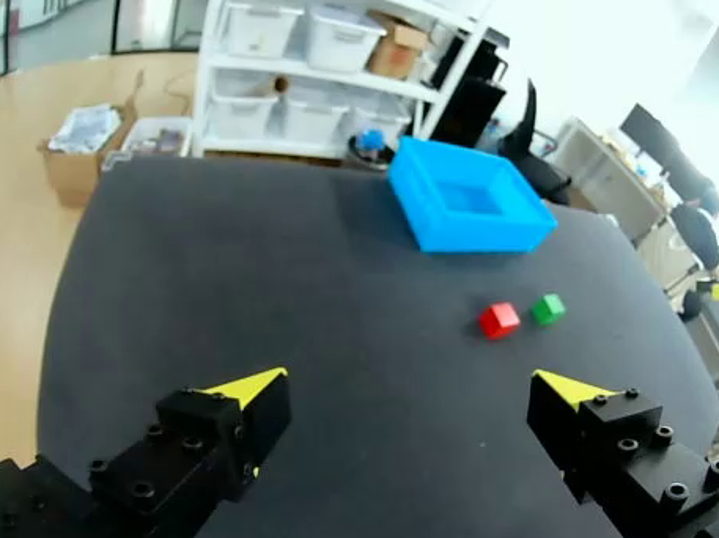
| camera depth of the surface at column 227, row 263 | 31.6 centimeters. |
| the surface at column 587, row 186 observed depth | 267.3 centimeters. |
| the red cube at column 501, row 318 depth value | 34.5 centimeters. |
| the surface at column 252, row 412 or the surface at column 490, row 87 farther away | The surface at column 490, row 87. |
